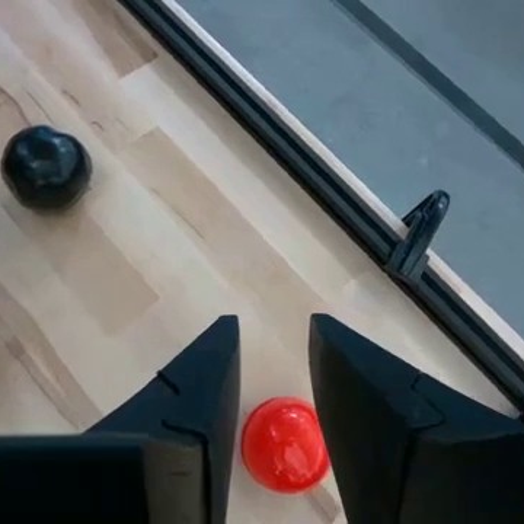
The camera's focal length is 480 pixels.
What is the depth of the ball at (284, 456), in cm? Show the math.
Real size ≈ 5.4 cm
Edges: (269, 400), (295, 494)
Size in the image = √((295 - 269)² + (494 - 400)²) = 98 px
Depth = focal length × real size / size in the image = 480 × 5.4 / 98 = 26.4 cm
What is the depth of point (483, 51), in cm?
166.1
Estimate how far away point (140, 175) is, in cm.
36.2
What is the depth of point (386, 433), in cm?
6.6
